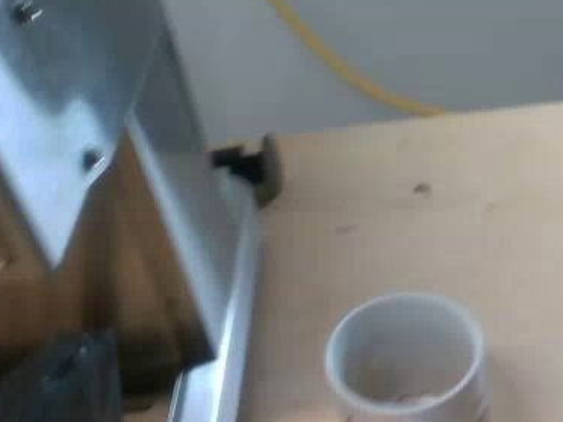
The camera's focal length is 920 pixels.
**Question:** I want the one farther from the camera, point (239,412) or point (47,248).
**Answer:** Point (239,412).

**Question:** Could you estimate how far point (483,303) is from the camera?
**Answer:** 0.620 meters.

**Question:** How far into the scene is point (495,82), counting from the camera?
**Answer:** 1.314 meters.

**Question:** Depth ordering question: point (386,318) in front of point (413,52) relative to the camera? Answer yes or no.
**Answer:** Yes.

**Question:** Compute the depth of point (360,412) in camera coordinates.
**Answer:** 0.459 meters.

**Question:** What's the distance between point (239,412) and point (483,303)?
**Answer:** 0.176 meters.

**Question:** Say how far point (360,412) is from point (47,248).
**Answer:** 0.180 meters.

